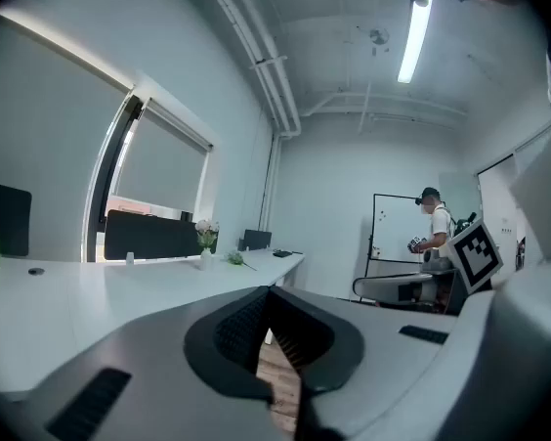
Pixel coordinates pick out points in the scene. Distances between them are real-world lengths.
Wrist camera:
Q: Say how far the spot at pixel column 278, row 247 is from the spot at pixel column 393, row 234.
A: Approx. 1.7 m
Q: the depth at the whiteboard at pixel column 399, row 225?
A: Approx. 1.7 m
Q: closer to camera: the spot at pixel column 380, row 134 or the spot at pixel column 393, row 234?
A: The spot at pixel column 393, row 234
